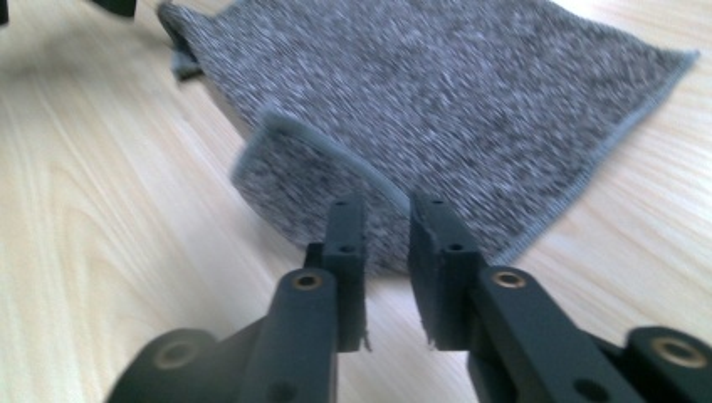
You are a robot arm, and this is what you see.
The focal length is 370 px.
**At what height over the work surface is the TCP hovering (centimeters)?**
4.9

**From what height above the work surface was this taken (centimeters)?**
14.6

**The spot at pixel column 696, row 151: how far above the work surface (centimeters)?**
0.0

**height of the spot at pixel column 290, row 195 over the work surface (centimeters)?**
1.8

